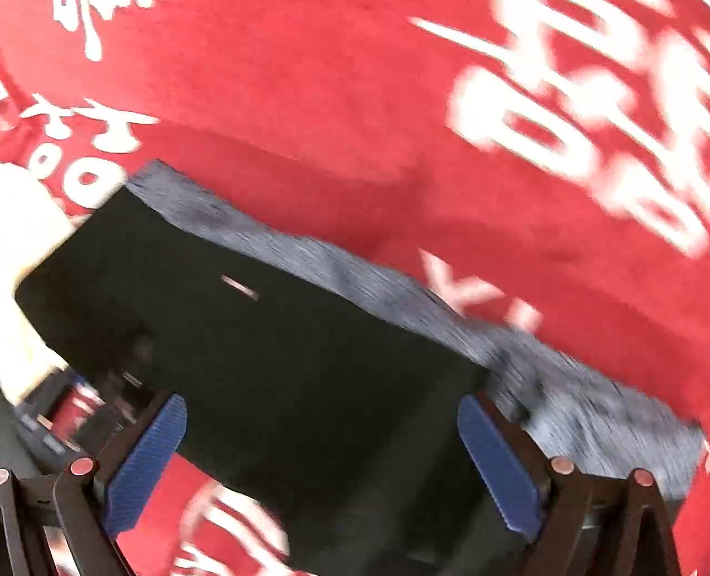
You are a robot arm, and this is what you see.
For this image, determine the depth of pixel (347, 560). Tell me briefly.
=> Around 6.9 in.
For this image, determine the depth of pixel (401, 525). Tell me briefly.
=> Around 7.0 in.
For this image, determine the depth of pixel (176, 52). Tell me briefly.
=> Around 7.0 in.
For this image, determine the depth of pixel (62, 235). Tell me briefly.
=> Around 11.0 in.
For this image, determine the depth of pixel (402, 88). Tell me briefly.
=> Around 5.9 in.
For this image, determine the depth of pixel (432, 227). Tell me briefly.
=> Around 9.8 in.
